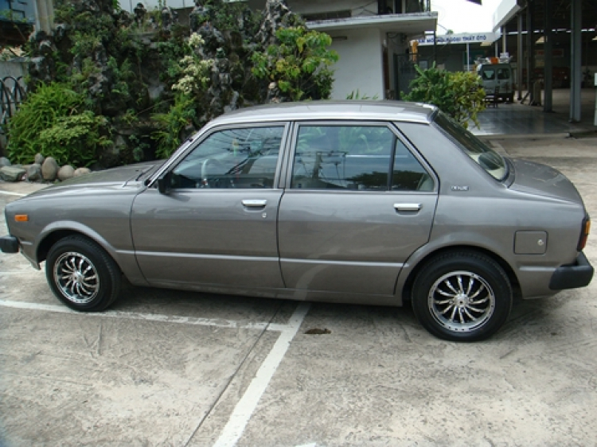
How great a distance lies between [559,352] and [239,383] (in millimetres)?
2223

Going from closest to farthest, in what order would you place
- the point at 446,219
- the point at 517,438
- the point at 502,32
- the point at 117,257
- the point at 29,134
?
the point at 517,438 < the point at 446,219 < the point at 117,257 < the point at 29,134 < the point at 502,32

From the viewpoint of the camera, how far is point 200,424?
10.8 feet

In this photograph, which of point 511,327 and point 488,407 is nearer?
point 488,407

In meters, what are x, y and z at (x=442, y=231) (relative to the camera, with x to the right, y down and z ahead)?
(0.99, 0.06, 3.86)

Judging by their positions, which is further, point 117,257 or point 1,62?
point 1,62

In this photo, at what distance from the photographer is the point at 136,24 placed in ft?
43.8

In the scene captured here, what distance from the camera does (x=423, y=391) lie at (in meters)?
3.50

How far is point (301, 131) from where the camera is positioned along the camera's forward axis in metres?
4.27

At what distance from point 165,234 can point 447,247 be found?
2149mm

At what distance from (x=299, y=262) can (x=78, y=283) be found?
196 cm

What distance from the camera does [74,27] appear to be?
39.7 feet

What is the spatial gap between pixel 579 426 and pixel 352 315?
1.92m

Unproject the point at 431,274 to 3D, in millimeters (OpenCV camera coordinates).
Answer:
(935, 354, 3941)

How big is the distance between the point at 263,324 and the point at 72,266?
5.59 ft

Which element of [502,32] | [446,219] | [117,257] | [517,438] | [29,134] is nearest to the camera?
[517,438]

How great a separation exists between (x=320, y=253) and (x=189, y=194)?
3.74 ft

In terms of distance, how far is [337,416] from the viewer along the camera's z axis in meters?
3.29

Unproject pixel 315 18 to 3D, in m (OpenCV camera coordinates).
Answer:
(0.49, -5.87, 16.09)

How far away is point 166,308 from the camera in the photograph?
4926 mm

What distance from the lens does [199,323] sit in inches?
180

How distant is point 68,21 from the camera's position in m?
12.2
